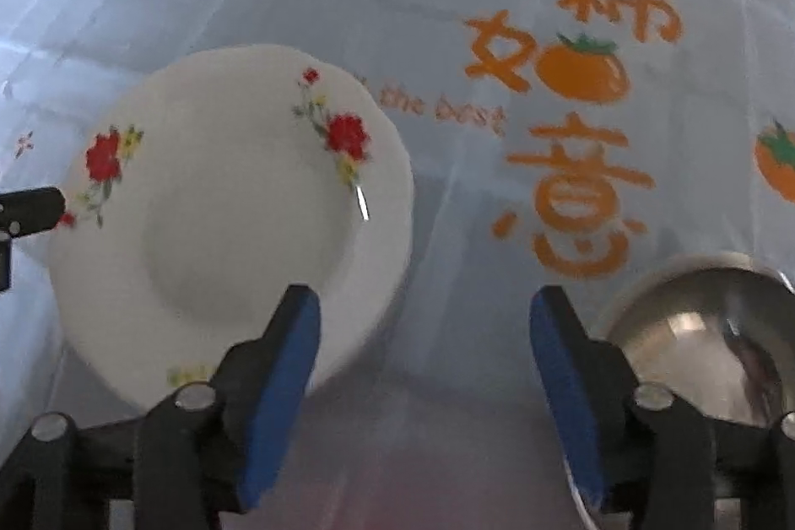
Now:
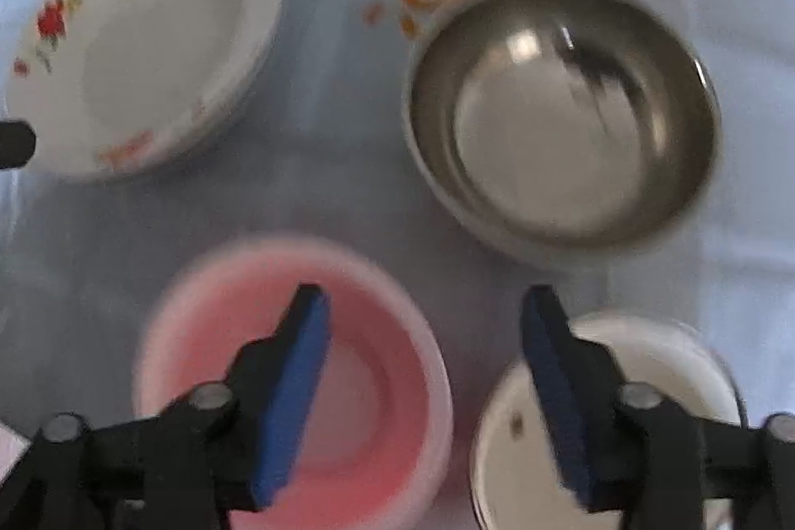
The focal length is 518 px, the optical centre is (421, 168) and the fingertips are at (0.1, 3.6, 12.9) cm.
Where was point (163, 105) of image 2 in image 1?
[253, 312]
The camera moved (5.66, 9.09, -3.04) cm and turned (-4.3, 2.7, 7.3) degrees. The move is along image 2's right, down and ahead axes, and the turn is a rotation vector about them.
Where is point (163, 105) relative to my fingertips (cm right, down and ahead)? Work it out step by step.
Same point in image 1: (253, 312)
Lens distortion: too large to triangulate
Estimated depth ≈ 24.7 cm
Right of the camera ≈ -13.6 cm
Down from the camera ≈ -3.3 cm
Offset = (right, down, depth) - fingertips = (-13.6, -3.3, 24.7) - (0.1, 3.6, 12.9) = (-13.7, -6.9, 11.8) cm
Is that point where the fingertips would close? no
